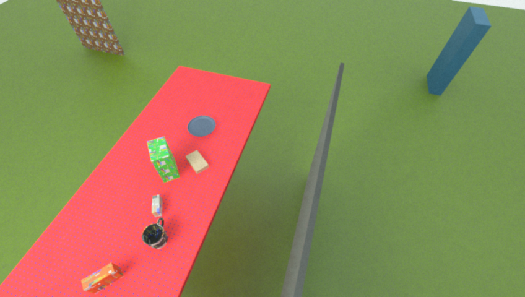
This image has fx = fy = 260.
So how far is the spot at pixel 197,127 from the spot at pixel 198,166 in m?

approximately 0.25 m

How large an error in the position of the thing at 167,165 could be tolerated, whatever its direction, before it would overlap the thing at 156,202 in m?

approximately 0.07 m

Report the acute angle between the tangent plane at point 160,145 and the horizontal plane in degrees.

approximately 0°

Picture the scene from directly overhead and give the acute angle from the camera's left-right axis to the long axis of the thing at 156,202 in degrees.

approximately 77°

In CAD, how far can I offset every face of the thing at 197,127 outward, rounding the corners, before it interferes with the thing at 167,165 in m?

approximately 0.15 m

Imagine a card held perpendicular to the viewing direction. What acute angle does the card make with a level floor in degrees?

approximately 37°

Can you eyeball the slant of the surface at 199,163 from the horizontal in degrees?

approximately 0°

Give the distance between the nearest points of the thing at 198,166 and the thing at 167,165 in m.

approximately 0.05 m

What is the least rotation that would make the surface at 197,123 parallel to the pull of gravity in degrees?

approximately 88°

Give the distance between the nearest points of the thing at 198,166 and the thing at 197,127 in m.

approximately 0.09 m

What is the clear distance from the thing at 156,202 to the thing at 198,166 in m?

approximately 0.17 m

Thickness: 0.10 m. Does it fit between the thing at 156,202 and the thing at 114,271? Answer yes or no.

yes

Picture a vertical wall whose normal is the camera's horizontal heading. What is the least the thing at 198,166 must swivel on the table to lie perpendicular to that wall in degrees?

approximately 38°

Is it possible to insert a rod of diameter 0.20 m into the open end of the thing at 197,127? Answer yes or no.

no

